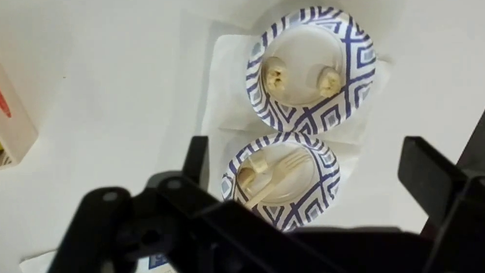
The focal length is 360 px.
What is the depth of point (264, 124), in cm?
44.7
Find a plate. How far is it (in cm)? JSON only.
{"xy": [310, 119], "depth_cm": 43.3}
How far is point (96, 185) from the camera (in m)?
0.440
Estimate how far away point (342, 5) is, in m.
0.408
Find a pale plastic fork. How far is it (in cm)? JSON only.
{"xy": [297, 158], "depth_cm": 47.0}
